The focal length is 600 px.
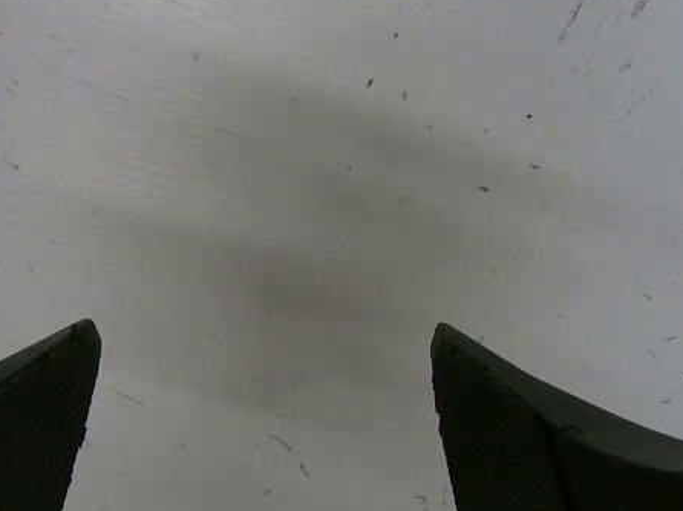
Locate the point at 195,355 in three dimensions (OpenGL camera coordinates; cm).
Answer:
(-7.1, -4.8, -28.3)

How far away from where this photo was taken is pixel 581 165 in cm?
25.3

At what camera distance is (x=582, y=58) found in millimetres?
236

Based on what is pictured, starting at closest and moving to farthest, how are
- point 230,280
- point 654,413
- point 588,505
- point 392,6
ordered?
point 588,505
point 392,6
point 230,280
point 654,413

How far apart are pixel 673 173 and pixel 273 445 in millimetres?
222

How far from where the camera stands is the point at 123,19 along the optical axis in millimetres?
220

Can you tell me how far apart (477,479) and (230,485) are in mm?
239

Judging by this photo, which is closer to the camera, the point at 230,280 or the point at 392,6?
the point at 392,6

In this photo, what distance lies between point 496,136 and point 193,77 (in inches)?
4.81

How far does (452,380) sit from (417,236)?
0.14 metres

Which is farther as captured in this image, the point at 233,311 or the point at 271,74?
the point at 233,311

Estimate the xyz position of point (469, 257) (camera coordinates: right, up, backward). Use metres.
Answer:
(0.055, -0.001, -0.268)

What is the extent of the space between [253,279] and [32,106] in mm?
116

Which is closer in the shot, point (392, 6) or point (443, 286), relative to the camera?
point (392, 6)

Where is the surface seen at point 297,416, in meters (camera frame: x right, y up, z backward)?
(-0.022, -0.082, -0.301)

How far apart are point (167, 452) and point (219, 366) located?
64mm

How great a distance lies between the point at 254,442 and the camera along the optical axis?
307 mm

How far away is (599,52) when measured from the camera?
0.23m

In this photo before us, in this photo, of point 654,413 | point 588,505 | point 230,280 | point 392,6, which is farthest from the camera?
point 654,413

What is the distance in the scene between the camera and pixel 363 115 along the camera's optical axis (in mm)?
241

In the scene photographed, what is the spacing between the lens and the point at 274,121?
0.24 metres

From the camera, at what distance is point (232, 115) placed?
23.8 cm

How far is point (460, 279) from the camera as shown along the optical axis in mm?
272
